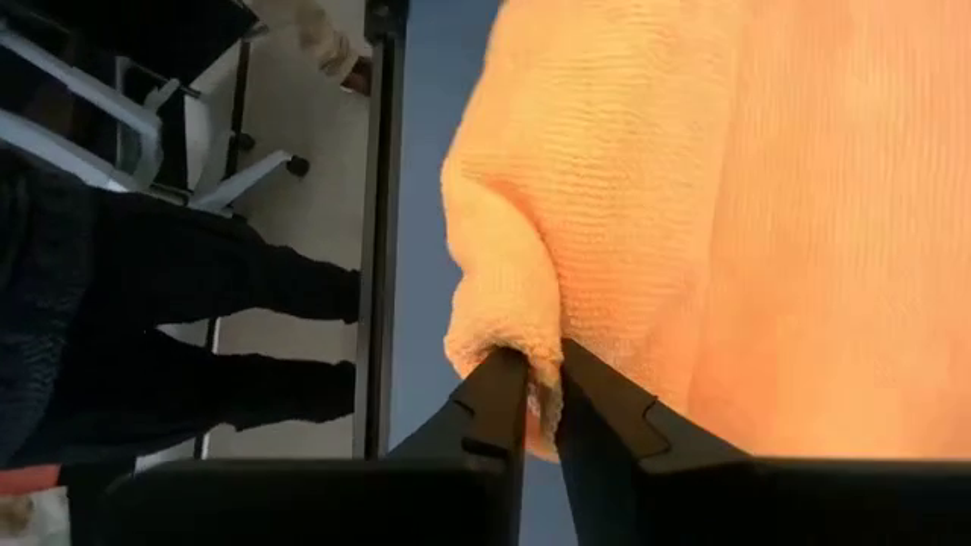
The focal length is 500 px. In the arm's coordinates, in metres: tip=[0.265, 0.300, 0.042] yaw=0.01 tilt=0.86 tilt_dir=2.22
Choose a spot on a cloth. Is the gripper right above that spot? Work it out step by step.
Cloth: at (706, 172)
Spot straight below the gripper: (538, 359)
Error right in the picture ≈ 0.035 m
Error up in the picture ≈ 0.048 m
Picture right, in the arm's axes = (cos(yaw), sin(yaw)) = (cos(0.01), sin(0.01)) = (1.000, 0.010)
Picture up, in the arm's axes = (-sin(yaw), cos(yaw)) = (-0.010, 1.000)
Move = error right × picture right + error up × picture up = 0.035 × (1.000, 0.010) + 0.048 × (-0.010, 1.000) = (0.035, 0.048) m
Target = tip + move = (0.265, 0.300) + (0.035, 0.048) = (0.300, 0.348) m
Length of the move = √(0.035² + 0.048²) = 0.059 m
Lined up (within 0.02 m)? 0.059 ≥ 0.02, so no
